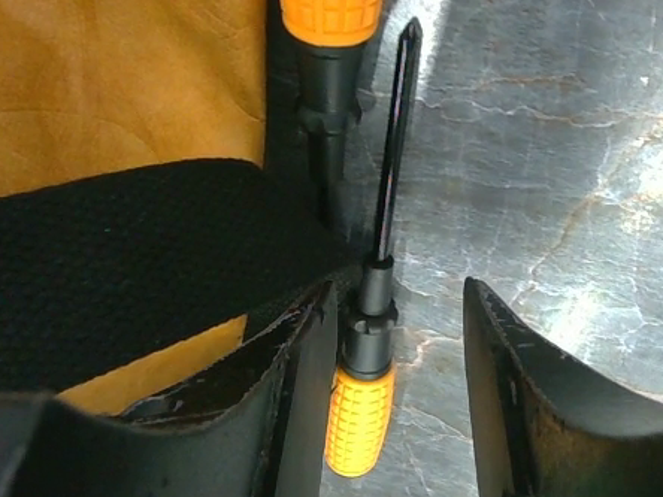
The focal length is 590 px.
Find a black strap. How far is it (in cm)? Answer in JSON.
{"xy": [50, 287], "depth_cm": 9.2}
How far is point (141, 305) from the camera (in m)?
0.10
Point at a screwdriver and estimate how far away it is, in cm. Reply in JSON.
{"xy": [362, 399], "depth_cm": 18.4}
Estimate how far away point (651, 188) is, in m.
0.14
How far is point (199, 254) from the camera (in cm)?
10.8
